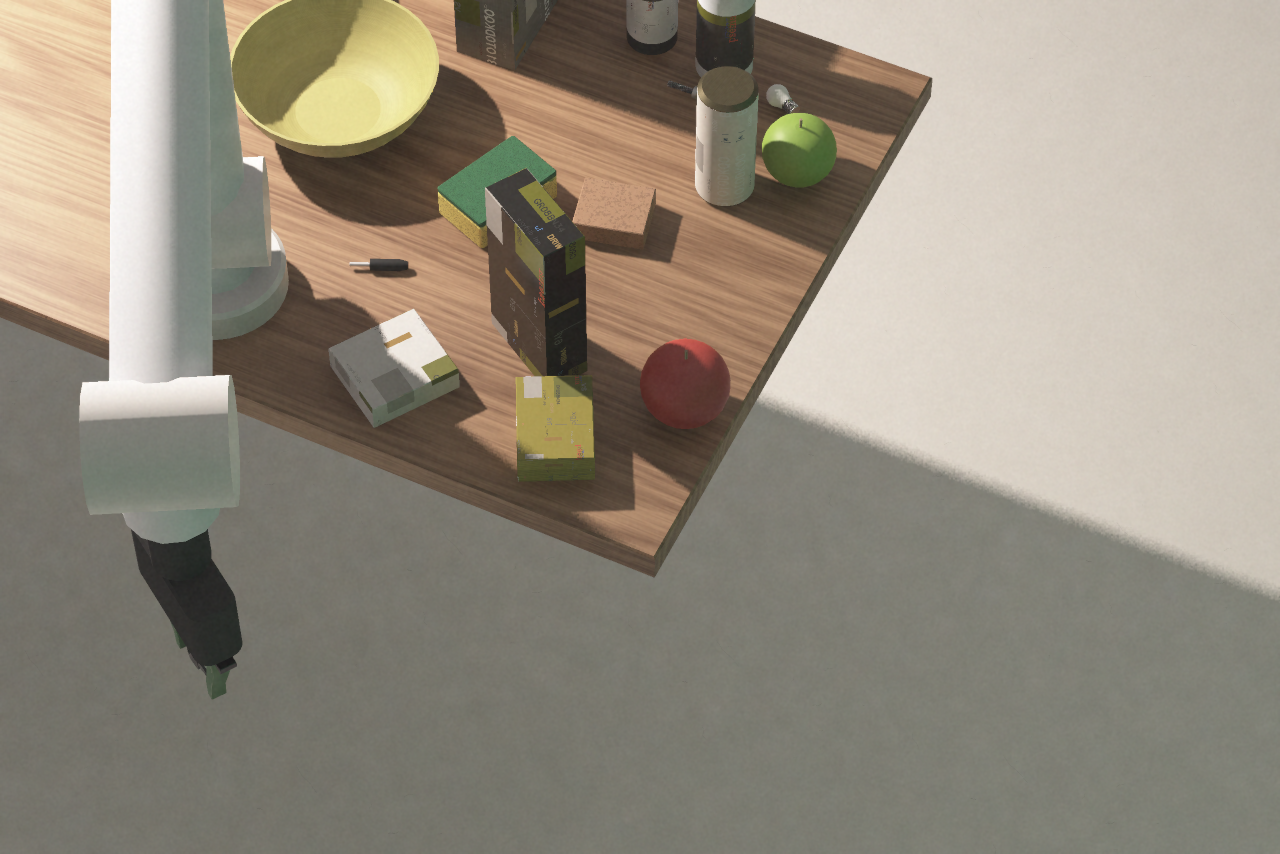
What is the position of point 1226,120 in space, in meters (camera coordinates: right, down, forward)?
(0.709, -0.370, 4.172)

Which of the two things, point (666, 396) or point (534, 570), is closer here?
point (666, 396)

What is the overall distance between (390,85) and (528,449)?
449 mm

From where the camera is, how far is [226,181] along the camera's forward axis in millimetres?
2875

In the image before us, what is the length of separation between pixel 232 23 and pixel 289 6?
8.9cm

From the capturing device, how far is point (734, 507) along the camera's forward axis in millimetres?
3831

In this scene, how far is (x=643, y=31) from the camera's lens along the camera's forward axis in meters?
3.158

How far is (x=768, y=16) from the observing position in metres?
4.273

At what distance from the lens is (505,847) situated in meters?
3.574

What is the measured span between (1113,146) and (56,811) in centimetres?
149.3

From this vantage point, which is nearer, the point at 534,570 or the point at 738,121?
the point at 738,121

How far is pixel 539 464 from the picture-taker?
287.4 cm

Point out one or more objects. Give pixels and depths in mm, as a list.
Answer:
- box (555, 428): 2888 mm
- can (726, 136): 2993 mm

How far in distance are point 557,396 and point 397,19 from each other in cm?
44.3

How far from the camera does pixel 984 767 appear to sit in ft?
11.917

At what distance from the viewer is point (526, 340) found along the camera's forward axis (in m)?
2.935

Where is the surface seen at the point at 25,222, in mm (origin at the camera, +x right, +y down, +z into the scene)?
(-545, -181, 3061)

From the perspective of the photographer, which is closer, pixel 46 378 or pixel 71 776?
pixel 71 776
